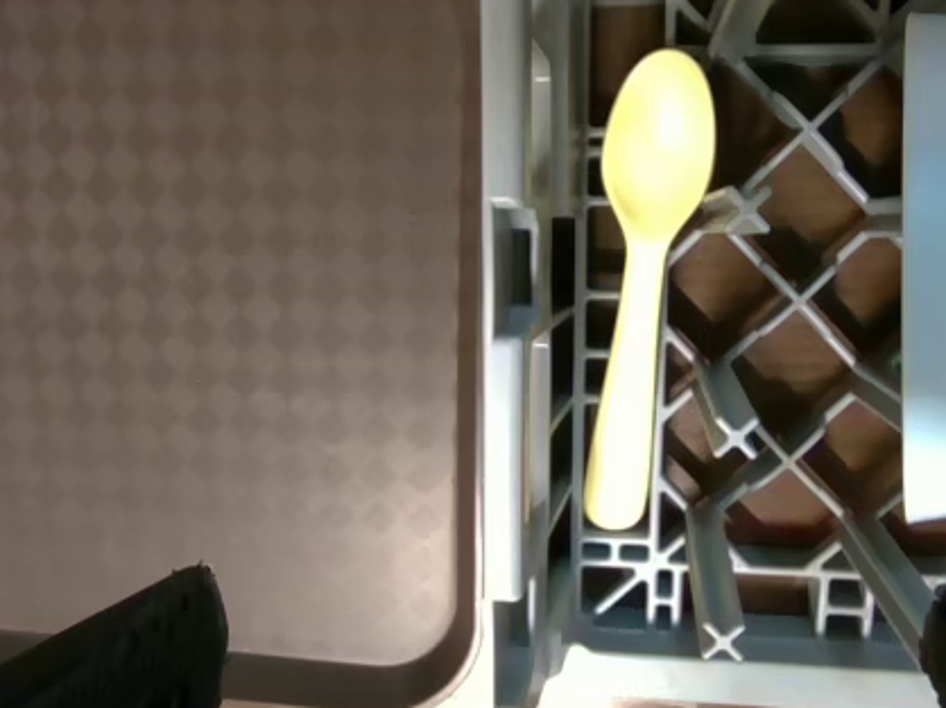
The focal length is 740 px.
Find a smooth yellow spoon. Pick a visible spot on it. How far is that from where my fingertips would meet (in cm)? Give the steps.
Where the fingertips would meet: at (566, 633), depth ~ 9.5 cm
Smooth yellow spoon: at (657, 161), depth ~ 21.3 cm
Forward = object depth - fingertip depth = 21.3 - 9.5 = 11.8 cm
Right of the fingertips ~ 2.6 cm
Down from the fingertips ~ -9.3 cm
Distance = sqrt(forward**2 + right**2 + down**2) = sqrt(11.8**2 + 2.6**2 + (-9.3)**2) = 15.2 cm
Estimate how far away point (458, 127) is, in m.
0.256
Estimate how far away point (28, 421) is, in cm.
29.4
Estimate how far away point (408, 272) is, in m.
0.266
